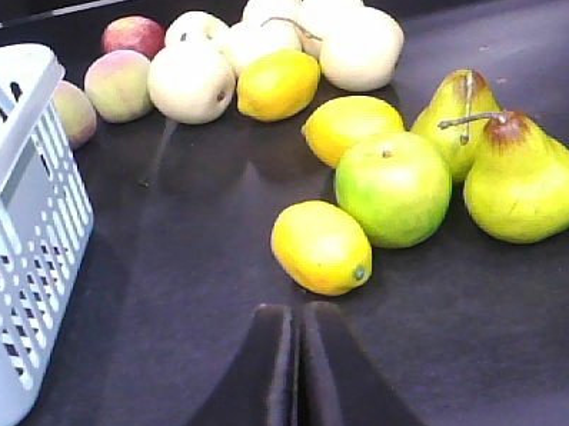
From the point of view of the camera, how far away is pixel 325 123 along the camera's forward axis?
0.566 metres

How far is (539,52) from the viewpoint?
688 millimetres

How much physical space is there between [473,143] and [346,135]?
3.93 inches

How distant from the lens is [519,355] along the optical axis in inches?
15.92

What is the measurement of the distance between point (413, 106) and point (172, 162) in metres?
0.233

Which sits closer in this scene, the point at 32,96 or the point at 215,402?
the point at 215,402

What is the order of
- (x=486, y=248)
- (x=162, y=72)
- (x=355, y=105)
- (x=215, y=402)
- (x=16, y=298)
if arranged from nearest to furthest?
1. (x=215, y=402)
2. (x=16, y=298)
3. (x=486, y=248)
4. (x=355, y=105)
5. (x=162, y=72)

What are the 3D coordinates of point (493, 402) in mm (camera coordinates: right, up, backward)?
(112, -101, -384)

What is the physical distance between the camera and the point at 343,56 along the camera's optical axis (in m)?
0.663

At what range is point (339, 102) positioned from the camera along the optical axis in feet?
1.881

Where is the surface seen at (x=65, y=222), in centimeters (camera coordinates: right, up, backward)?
(-16.4, -0.7, -53.2)

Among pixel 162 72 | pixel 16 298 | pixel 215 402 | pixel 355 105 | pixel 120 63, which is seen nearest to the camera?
pixel 215 402

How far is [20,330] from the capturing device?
448 mm

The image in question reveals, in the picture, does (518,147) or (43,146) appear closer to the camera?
(518,147)

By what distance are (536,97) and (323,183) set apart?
0.209 m

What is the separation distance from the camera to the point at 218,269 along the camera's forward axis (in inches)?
20.66

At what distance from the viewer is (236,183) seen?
24.27 inches

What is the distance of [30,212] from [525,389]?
0.320 meters

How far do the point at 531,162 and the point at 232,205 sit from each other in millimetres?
250

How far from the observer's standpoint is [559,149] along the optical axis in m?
0.454

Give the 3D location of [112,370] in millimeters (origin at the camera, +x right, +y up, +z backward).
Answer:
(-111, -102, -464)

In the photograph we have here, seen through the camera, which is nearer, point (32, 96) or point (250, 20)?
point (32, 96)

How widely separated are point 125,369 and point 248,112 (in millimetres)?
294
